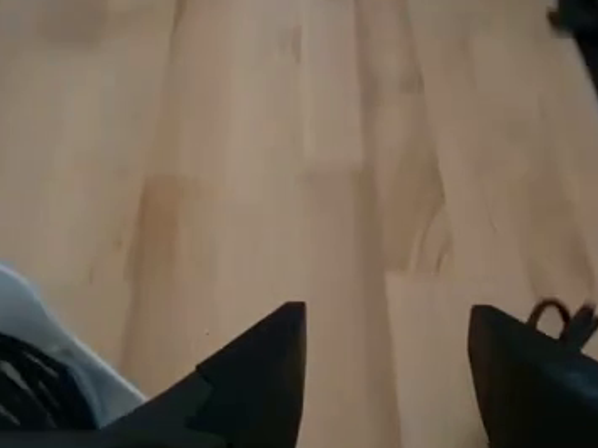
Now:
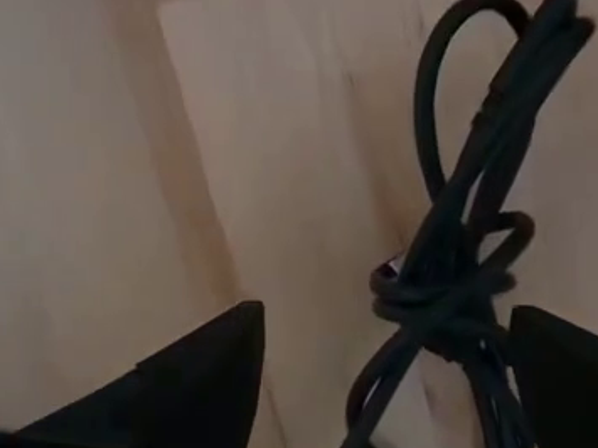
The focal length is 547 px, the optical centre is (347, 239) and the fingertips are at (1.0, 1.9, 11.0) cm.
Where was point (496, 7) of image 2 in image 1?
[556, 304]
